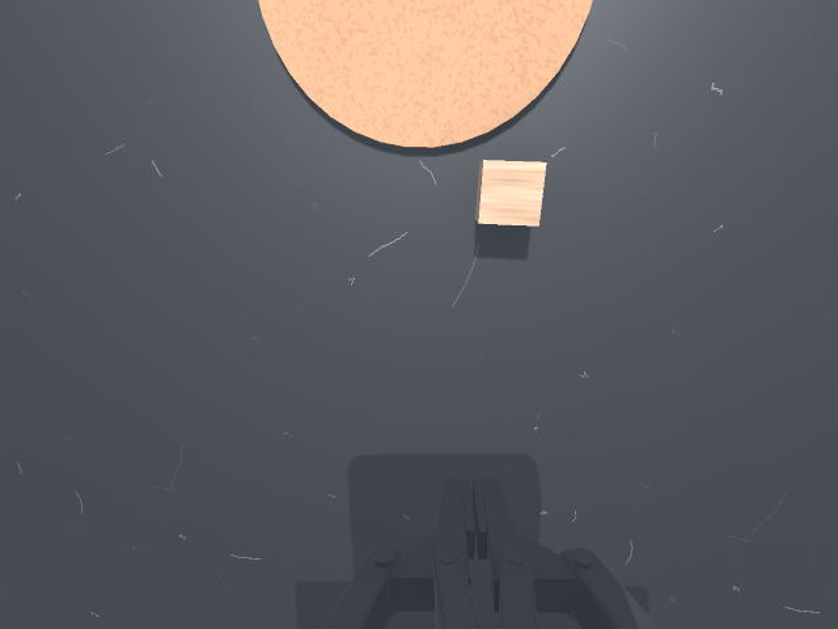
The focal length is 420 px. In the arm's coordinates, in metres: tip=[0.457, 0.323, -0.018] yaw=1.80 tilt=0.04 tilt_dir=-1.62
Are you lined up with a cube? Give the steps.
Cube: pixel (510, 193)
Where the gripper would land: (465, 416)
Gap right in the picture ≈ 0.012 m
Gap up in the picture ≈ 0.087 m
Picture right, in the arm's axes = (cos(yaw), sin(yaw)) = (cos(1.80), sin(1.80)) = (-0.227, 0.974)
Picture up, in the arm's axes = (-sin(yaw), cos(yaw)) = (-0.974, -0.227)
Move = gap right × picture right + gap up × picture up = 0.012 × (-0.227, 0.974) + 0.087 × (-0.974, -0.227) = (-0.087, -0.008) m
New position = tip + move = (0.457, 0.323) + (-0.087, -0.008) = (0.370, 0.315) m
Distance to move = √((-0.087)² + (-0.008)²) = 0.087 m
Lined up (within 0.02 m)? 0.087 ≥ 0.02, so no
